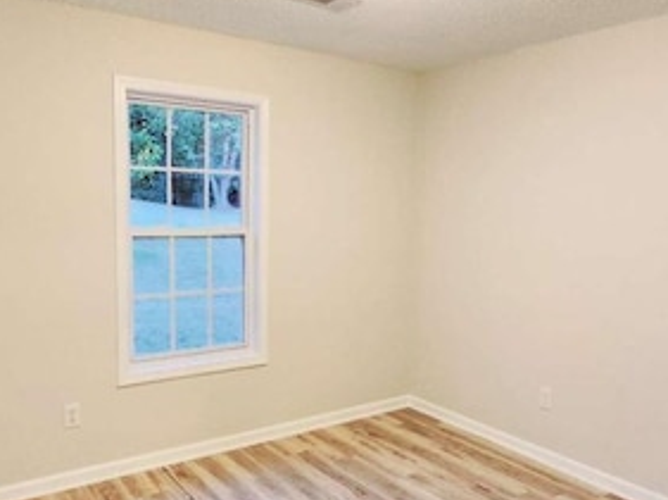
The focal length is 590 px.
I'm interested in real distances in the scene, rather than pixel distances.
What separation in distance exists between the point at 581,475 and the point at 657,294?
109 cm

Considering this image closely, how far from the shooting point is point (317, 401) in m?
3.98

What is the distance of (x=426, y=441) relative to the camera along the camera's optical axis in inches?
148

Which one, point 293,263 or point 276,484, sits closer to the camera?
point 276,484

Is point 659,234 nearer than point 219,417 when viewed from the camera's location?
Yes

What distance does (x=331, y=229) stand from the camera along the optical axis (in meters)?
3.95

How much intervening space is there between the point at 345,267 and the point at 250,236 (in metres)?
0.73

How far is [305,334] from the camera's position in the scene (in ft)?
12.8

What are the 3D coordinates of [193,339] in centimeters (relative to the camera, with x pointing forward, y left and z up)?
(360, 85, -54)

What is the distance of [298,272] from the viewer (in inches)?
151

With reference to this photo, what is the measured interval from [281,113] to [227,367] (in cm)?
158

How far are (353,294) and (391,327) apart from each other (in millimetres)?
444

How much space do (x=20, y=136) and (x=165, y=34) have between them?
3.05 feet

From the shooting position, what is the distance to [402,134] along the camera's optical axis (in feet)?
14.0

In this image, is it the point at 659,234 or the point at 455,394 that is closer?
the point at 659,234

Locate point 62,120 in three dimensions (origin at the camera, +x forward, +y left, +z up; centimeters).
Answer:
(293, 134, 64)

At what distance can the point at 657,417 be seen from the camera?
296 centimetres

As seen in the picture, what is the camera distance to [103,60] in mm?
3017

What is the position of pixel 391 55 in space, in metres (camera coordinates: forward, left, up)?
(3.83, -0.37, 1.24)

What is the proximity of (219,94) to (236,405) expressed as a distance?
1.85 meters

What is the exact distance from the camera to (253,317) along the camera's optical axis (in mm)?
3731
